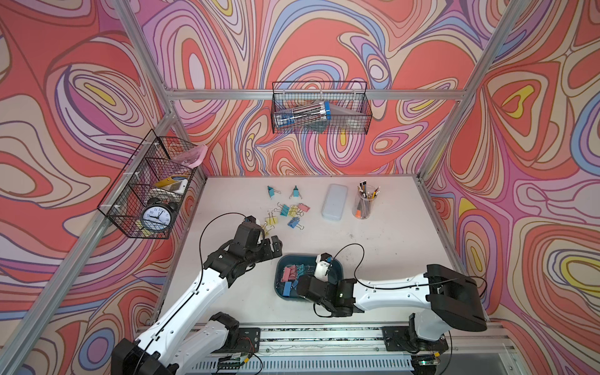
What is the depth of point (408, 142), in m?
1.121
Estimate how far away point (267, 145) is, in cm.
111.9
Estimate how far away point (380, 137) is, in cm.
109.7
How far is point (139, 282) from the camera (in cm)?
78.9
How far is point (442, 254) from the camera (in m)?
0.951
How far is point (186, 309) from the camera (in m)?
0.452
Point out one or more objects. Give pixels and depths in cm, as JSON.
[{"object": "pink binder clip", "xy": [305, 208], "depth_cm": 107.9}, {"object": "clear pen cup", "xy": [365, 195], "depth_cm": 93.2}, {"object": "yellow white box in basket", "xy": [178, 184], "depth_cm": 75.3}, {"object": "pink item in basket", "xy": [192, 157], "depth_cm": 78.6}, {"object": "black alarm clock", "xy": [157, 217], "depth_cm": 68.6}]
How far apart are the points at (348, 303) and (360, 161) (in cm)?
81.2
